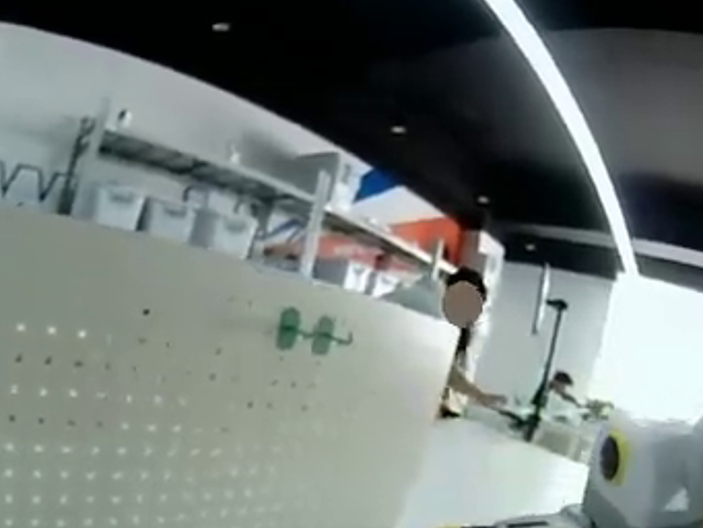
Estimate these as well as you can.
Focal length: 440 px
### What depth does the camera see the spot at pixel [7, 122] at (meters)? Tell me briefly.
Looks like 1.97 m.

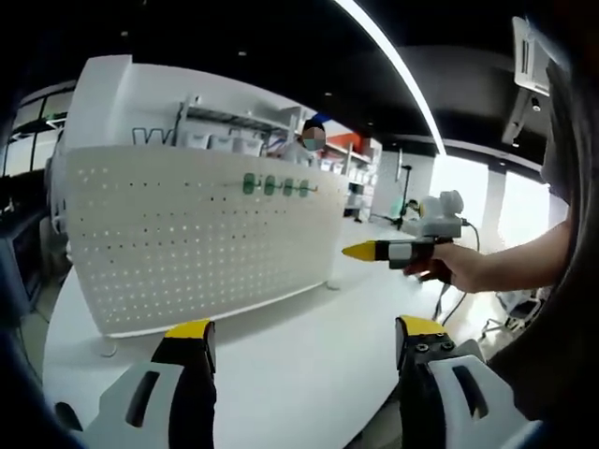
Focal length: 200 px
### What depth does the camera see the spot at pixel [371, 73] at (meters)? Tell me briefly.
Looks like 2.07 m.

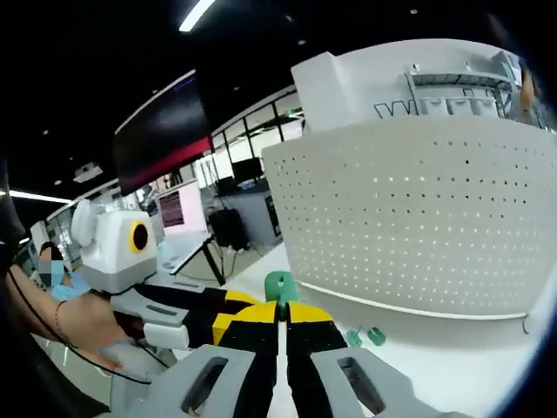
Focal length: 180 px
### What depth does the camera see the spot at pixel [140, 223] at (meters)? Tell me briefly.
Looks like 0.12 m.

